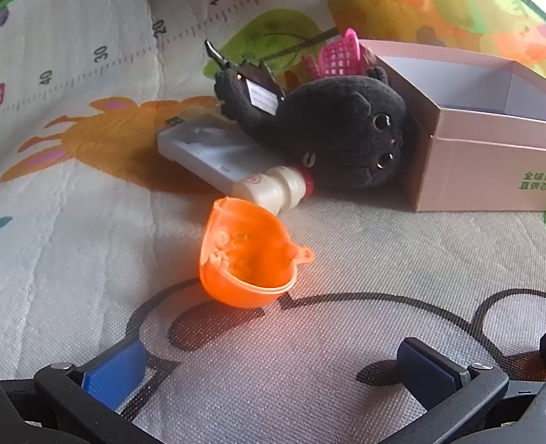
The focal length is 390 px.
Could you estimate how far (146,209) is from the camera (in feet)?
0.77

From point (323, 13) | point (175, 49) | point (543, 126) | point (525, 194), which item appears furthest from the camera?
point (175, 49)

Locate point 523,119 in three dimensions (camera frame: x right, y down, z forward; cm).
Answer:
(15.3, -6.5, 20.0)

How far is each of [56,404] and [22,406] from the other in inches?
0.63

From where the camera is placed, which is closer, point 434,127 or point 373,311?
point 373,311

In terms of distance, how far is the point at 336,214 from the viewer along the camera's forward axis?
23.2 cm

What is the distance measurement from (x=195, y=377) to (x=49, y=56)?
63.1 cm

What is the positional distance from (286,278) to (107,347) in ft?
0.27

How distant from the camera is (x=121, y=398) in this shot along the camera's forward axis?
11.0 centimetres

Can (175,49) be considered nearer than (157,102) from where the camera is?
No

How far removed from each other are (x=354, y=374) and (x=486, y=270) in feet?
0.34

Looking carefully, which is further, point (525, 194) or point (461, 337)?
point (525, 194)

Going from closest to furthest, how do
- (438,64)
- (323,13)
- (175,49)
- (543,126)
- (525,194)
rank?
(543,126)
(525,194)
(438,64)
(323,13)
(175,49)

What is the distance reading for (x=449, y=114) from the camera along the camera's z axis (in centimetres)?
19.8

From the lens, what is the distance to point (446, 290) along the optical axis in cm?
18.2

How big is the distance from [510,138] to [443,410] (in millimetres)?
196

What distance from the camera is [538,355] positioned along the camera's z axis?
0.475 feet

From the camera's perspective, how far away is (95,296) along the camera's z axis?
0.17 metres

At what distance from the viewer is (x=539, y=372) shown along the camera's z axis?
0.452ft

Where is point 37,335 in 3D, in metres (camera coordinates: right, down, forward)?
(-0.107, 0.050, 0.150)

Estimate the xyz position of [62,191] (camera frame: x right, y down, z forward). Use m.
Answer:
(-0.144, -0.023, 0.242)

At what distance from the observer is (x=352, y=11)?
1.443ft

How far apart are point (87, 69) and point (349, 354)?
0.57 metres
